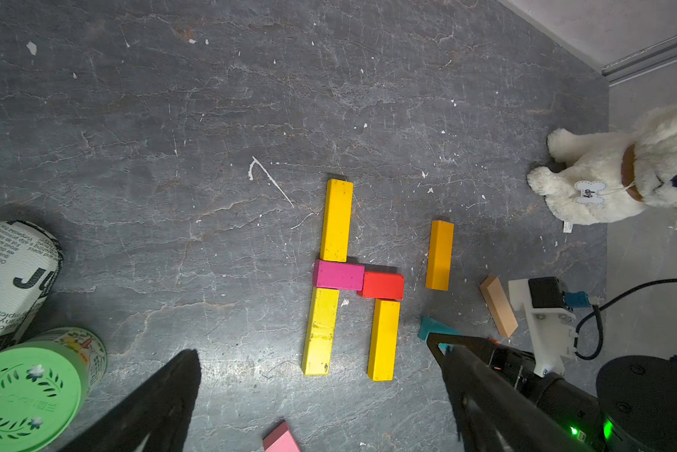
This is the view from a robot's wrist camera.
Input: Tell me the horizontal and vertical moves to align the end effector with the green-lidded can.
(A) right 204 millimeters, up 89 millimeters (B) left 204 millimeters, down 89 millimeters (C) right 204 millimeters, down 89 millimeters (D) left 204 millimeters, up 89 millimeters
Output: B
Input: How far should I advance the hand so its fingertips are level with the green-lidded can?
(A) 68 millimeters (B) 27 millimeters (C) 43 millimeters (D) 109 millimeters
Output: C
